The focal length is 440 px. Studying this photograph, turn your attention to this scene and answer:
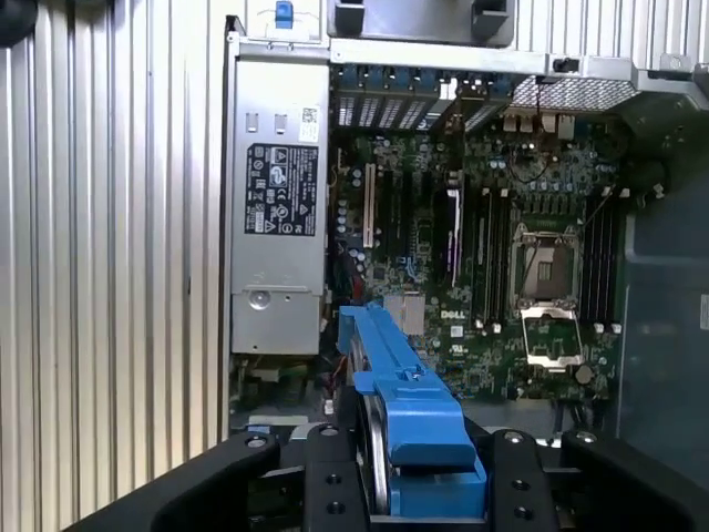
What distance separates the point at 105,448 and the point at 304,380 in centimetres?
25.7

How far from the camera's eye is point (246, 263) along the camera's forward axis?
319mm

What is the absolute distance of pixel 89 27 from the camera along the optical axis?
0.469m

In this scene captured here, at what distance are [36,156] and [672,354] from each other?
691mm

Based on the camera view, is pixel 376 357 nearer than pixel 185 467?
No

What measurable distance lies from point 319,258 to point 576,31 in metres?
0.422

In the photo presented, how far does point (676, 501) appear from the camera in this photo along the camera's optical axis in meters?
0.085

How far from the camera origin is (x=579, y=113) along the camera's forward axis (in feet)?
1.455

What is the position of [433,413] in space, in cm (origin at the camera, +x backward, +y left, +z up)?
(-10.9, -2.0, -3.5)

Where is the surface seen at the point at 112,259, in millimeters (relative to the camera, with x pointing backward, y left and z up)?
(-487, 270, 14)

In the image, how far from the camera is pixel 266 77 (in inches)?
12.33

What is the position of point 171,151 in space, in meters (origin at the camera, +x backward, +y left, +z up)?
(-0.484, 0.203, 0.134)

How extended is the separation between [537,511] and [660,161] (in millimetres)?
479

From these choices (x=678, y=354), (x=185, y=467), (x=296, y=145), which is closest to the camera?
(x=185, y=467)

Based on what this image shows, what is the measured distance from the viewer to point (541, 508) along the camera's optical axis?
0.264ft

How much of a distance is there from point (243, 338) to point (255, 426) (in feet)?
0.221

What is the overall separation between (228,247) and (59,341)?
0.987ft

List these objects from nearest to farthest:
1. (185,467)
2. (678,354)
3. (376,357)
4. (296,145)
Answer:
(185,467) → (376,357) → (296,145) → (678,354)

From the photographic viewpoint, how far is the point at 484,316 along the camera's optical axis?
1.573 ft

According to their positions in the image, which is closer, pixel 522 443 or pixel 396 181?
pixel 522 443

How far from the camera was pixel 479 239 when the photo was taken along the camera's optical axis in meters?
0.473

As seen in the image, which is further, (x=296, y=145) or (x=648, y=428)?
(x=648, y=428)

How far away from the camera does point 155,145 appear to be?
47.9 cm
